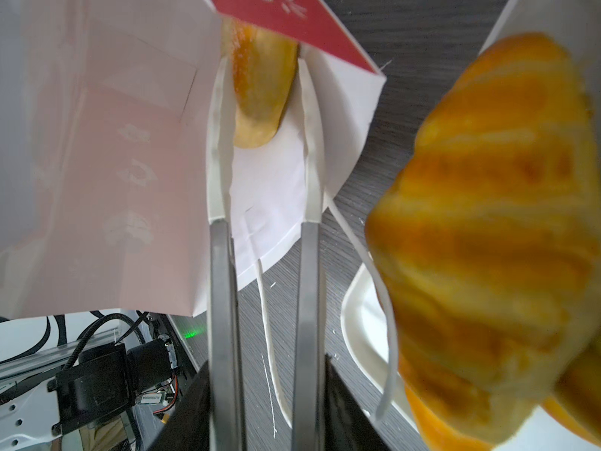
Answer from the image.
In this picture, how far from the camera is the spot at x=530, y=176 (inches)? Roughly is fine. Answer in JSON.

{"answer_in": 3}

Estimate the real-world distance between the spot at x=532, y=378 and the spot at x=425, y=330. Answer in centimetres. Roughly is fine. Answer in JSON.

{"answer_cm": 3}

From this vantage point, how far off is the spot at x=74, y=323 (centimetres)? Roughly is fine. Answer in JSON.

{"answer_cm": 56}

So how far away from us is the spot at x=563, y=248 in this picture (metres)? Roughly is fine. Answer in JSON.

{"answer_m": 0.07}

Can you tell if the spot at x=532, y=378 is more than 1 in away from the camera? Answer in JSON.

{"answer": true}

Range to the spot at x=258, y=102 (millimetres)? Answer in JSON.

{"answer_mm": 142}

